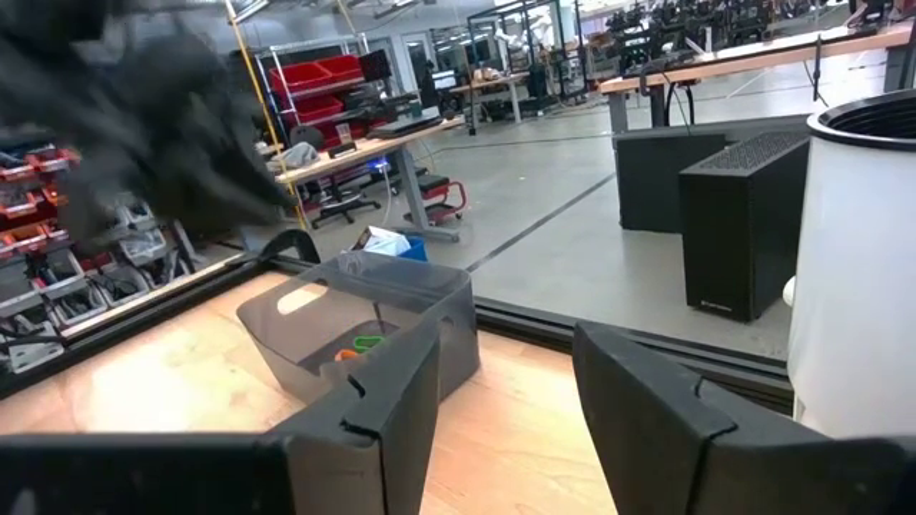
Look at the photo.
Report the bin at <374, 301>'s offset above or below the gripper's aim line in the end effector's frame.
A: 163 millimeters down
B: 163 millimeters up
A: 163 millimeters down
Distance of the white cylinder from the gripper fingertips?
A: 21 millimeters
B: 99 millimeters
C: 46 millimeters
B: 99 millimeters
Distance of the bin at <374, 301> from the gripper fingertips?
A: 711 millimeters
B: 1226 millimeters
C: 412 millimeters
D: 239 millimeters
C: 412 millimeters
